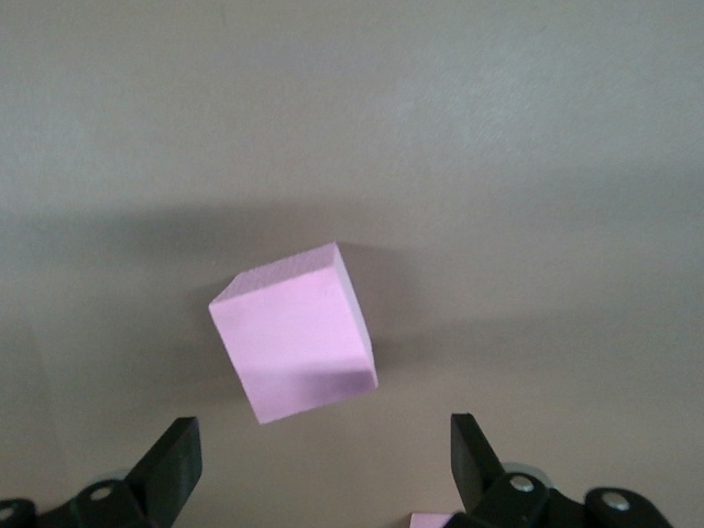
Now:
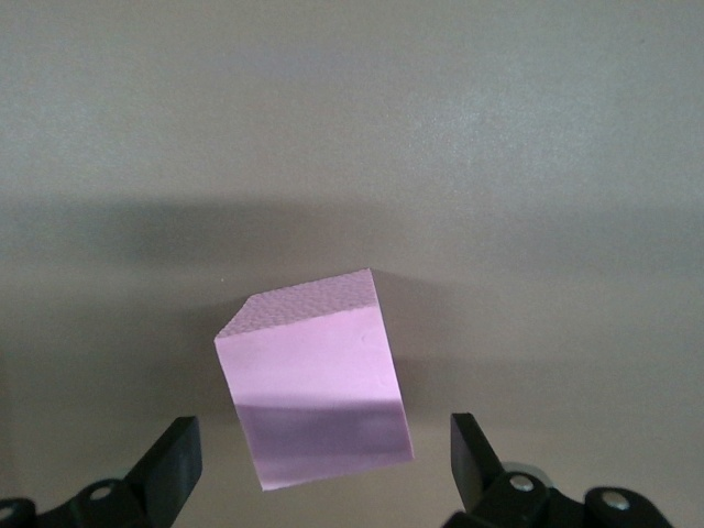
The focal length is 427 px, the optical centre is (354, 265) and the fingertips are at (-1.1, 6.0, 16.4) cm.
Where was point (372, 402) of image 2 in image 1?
[339, 346]
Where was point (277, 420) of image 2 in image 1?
[265, 367]
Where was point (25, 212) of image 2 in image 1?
[43, 222]
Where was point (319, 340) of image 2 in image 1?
[290, 298]
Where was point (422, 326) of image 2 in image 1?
[388, 288]
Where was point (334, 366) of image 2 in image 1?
[304, 319]
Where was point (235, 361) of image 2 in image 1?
[227, 321]
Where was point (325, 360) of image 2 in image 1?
[297, 314]
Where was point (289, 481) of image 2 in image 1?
[280, 414]
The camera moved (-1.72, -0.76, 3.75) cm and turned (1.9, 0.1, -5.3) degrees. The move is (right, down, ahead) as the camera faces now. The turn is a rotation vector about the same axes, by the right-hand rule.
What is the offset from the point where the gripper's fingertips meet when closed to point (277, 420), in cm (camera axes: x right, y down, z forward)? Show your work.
Match in image 1: (265, 367)
Lens distortion: small
Corrected for the turn = (265, 367) rotated by (-1.9, -0.1, 5.3) degrees = (254, 373)
Disparity in y = 373 - 420 = -47 px
Pixels from centre = 373 - 265 = 108 px
Depth = (focal length * move down - pixels from centre * move ahead) / disparity = (427 * (-0.76) - 108 * 3.75) / (-47) = (-324.52 - 405) / (-47) = -729.52 / (-47) = 15.5 cm
Right of the camera = (x - centre x) * depth / focal length = (277 - 354) * 15.5 / 427 = -2.8 cm
Down from the camera = (y - centre y) * depth / focal length = (420 - 265) * 15.5 / 427 = 5.6 cm
Offset = (right, down, depth) - fingertips = (-2.8, 5.6, 15.5) - (-1.1, 6.0, 16.4) = (-1.7, -0.4, -0.9) cm
Would closing now pinch that exact spot? yes
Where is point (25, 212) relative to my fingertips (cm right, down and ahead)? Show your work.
Match in image 1: (43, 222)
Lens distortion: small, but the point shifts too little to triangulate reliably
Depth by eye ≈ 19.7 cm
Right of the camera ≈ -15.4 cm
Down from the camera ≈ -2.5 cm
Offset = (right, down, depth) - fingertips = (-15.4, -2.5, 19.7) - (-1.1, 6.0, 16.4) = (-14.3, -8.5, 3.3) cm
Would closing now pinch that exact spot? no
